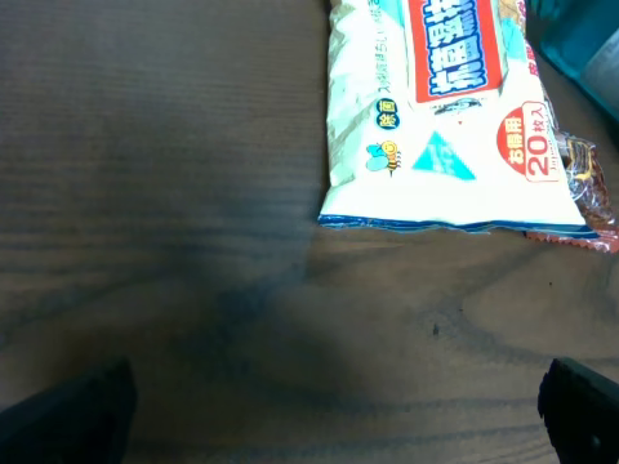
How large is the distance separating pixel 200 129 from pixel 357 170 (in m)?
0.080

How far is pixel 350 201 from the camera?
18.0 cm

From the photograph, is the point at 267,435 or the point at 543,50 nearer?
the point at 267,435

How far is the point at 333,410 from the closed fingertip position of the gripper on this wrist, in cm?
7.9

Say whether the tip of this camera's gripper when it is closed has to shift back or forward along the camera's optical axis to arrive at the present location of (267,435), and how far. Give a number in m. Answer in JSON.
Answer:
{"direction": "forward", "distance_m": 0.061}

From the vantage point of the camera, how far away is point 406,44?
0.208m

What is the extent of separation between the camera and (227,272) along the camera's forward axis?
178mm

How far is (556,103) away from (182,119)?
248 mm

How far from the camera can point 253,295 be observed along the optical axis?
177 mm

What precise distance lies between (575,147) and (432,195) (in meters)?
0.103

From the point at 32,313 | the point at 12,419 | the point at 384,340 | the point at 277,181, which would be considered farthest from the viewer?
the point at 277,181

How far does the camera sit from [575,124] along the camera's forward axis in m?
0.277

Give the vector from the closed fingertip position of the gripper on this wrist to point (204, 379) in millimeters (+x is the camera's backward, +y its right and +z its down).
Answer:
(-64, -44, 22)

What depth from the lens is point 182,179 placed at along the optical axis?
19.1cm

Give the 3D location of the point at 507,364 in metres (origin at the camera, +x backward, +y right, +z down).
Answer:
(-0.191, 0.093, 0.062)

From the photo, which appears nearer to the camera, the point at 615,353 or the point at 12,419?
the point at 12,419

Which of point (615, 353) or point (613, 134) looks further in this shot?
point (613, 134)

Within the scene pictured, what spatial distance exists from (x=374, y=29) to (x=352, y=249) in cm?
11.5

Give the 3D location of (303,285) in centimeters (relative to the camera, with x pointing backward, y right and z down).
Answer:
(-18.4, -0.2, 2.3)

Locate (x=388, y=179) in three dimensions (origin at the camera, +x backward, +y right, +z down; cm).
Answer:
(-18.1, 3.5, -2.3)

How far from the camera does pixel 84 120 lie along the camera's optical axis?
0.629 feet

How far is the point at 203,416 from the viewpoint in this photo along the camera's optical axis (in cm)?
15.4

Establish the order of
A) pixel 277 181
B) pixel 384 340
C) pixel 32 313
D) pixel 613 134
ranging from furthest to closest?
pixel 613 134 > pixel 277 181 > pixel 384 340 > pixel 32 313

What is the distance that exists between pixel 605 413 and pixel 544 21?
0.315m

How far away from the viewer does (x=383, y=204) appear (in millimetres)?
181

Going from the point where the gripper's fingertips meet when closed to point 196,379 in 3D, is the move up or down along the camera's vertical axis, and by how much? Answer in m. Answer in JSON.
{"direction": "down", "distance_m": 0.021}
